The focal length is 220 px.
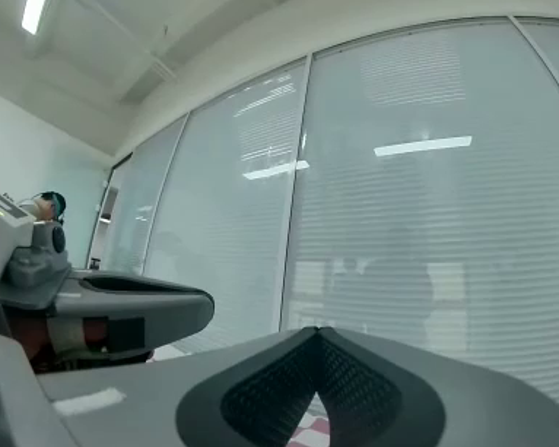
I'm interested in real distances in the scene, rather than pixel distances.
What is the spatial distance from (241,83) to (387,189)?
1.17 m

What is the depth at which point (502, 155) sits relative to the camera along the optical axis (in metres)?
0.41

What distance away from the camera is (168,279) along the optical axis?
108.4cm

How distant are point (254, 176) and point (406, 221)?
63.4 centimetres

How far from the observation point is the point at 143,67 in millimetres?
2113

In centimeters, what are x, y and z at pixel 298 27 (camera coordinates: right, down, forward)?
(6.9, -130.8, 118.1)

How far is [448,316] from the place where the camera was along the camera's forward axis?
41.6 centimetres

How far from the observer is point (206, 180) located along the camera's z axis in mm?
1135

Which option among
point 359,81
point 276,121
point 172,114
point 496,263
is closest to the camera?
point 496,263

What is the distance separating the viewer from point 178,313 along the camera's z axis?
125mm

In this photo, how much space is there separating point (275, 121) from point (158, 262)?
3.156 feet

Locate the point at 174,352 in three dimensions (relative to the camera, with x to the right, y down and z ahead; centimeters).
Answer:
(-41.5, 48.5, 76.1)

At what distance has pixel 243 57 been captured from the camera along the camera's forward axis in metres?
1.41

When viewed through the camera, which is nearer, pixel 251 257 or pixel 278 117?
pixel 251 257

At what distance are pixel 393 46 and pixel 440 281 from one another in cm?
100.6

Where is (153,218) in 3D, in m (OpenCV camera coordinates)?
(-0.799, -0.030, 1.355)

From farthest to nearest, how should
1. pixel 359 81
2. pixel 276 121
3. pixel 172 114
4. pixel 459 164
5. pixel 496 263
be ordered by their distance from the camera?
pixel 172 114
pixel 276 121
pixel 359 81
pixel 459 164
pixel 496 263

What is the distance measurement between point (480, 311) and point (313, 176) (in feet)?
2.18

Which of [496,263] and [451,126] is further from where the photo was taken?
[451,126]

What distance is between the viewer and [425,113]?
586 millimetres

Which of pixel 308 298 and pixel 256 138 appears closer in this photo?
pixel 308 298

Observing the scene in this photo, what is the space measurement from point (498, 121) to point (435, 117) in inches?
8.10

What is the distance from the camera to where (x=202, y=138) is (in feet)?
4.32
